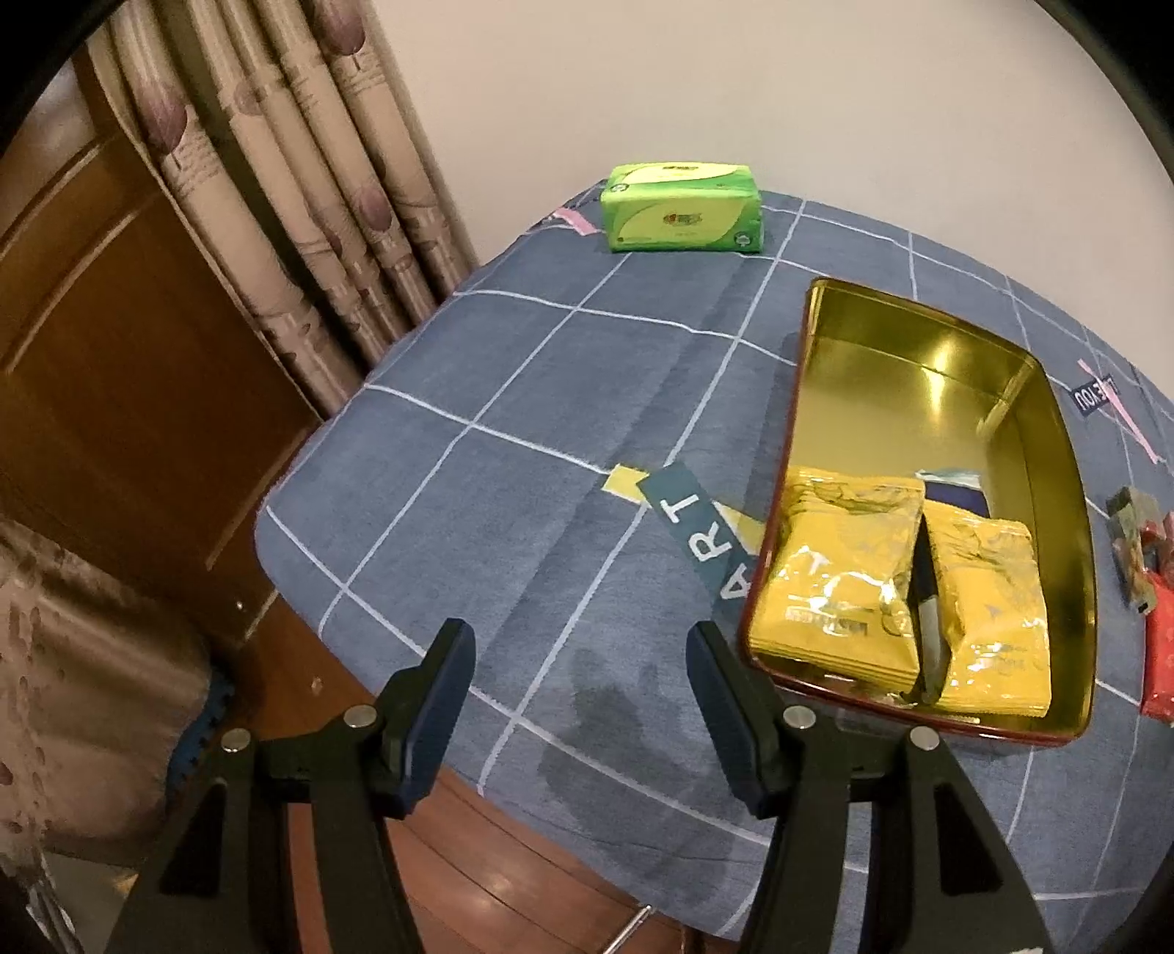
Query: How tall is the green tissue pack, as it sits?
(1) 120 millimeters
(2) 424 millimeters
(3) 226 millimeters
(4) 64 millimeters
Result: 4
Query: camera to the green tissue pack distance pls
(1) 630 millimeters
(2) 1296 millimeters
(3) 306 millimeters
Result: 3
